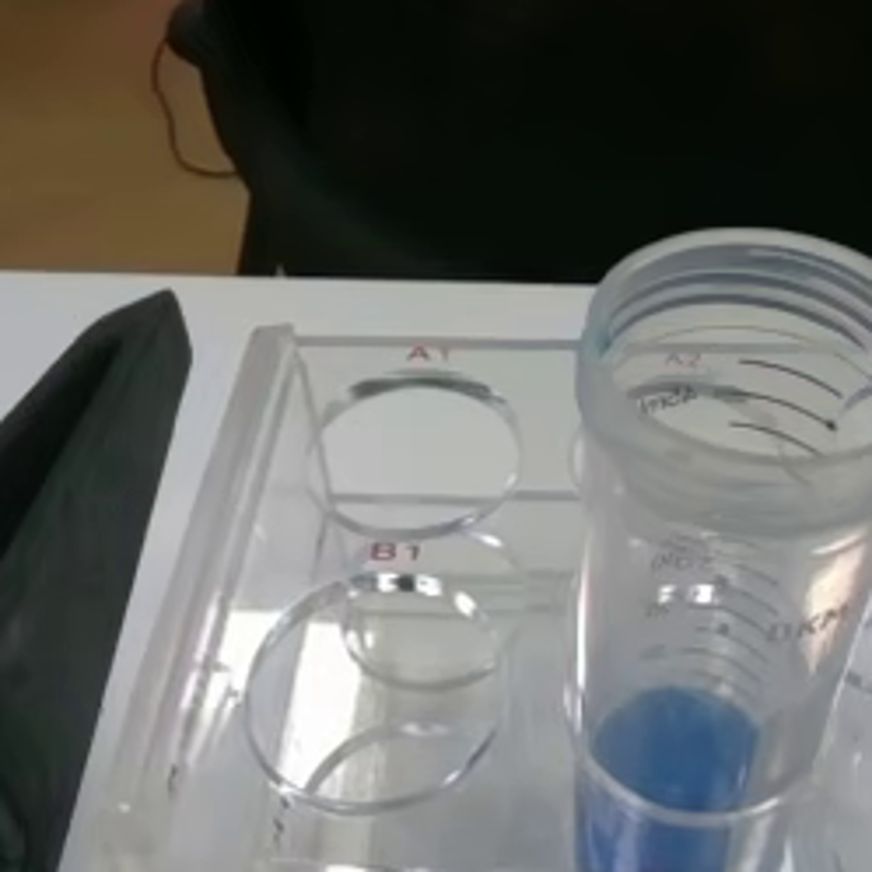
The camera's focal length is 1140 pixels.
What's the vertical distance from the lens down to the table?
It's 0.179 meters up.
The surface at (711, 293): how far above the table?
It's 0.116 meters up.
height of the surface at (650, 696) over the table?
It's 0.083 meters up.
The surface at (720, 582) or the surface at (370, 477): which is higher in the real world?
It's the surface at (720, 582).
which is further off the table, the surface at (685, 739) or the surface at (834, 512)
The surface at (834, 512) is higher.
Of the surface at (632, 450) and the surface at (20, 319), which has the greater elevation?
The surface at (632, 450) is higher.
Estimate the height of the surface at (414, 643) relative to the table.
It's 0.020 meters up.
